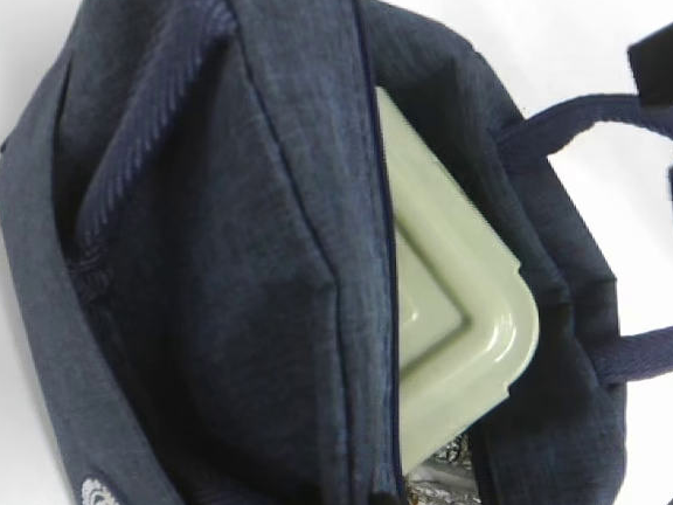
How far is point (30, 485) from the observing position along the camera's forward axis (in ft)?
0.875

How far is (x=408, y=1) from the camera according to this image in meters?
0.397

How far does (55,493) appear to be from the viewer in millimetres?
270

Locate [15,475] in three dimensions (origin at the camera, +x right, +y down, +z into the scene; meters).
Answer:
(-0.146, 0.101, 0.265)

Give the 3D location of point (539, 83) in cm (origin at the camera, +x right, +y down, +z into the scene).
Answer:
(15.3, -12.8, 43.5)

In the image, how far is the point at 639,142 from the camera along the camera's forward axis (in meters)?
0.467

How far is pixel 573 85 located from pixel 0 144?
394 millimetres

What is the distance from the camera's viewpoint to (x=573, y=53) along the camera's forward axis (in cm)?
45.7

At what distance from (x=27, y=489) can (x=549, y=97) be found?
0.412 m

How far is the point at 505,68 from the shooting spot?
42.3 cm

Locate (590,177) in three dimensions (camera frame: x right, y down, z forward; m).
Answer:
(0.193, -0.057, 0.439)

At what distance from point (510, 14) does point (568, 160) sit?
119 mm

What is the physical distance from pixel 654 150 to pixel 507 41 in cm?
15.7

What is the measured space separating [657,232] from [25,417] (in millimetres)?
448

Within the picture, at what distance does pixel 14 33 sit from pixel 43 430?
0.202 meters

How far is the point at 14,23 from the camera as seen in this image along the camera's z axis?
30.1 cm

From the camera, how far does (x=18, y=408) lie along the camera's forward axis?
0.270 m

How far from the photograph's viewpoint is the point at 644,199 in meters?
0.457
